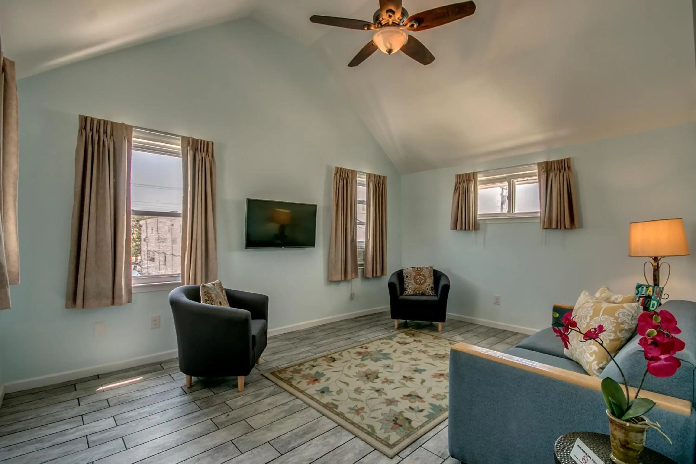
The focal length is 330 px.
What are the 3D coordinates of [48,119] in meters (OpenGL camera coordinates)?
(-2.51, 0.94, -2.73)

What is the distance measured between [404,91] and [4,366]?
15.8 feet

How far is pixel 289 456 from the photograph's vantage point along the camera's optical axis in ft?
6.12

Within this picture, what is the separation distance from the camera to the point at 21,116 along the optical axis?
2.63 m

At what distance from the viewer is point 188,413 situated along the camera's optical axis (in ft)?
7.58

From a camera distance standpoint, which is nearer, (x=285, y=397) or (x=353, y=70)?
(x=285, y=397)

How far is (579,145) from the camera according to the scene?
3.88 metres

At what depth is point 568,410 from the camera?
137 centimetres

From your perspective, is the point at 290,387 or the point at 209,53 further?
the point at 209,53

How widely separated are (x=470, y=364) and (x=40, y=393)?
10.7 feet

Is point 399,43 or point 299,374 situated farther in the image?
point 299,374

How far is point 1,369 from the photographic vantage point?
8.39 ft

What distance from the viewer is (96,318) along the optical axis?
294cm

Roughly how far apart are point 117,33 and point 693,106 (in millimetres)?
5041

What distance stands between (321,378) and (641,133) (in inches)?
162

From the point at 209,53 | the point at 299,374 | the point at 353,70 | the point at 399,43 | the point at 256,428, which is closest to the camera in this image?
the point at 256,428

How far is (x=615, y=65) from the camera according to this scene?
118 inches

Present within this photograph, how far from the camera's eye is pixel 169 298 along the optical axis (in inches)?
107

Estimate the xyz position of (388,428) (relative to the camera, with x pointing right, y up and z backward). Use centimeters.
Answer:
(27, -131, -217)

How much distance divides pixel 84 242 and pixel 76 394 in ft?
4.01

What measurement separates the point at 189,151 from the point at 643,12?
421 cm

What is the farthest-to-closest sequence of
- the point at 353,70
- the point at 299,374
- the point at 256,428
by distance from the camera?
the point at 353,70, the point at 299,374, the point at 256,428

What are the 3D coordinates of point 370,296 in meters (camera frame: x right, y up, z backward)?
(0.37, -1.06, -5.38)
